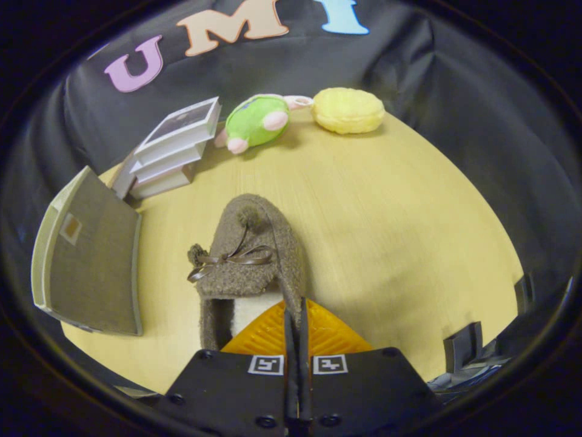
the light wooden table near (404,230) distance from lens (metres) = 0.252
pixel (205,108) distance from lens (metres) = 0.374
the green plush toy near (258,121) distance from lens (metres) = 0.326
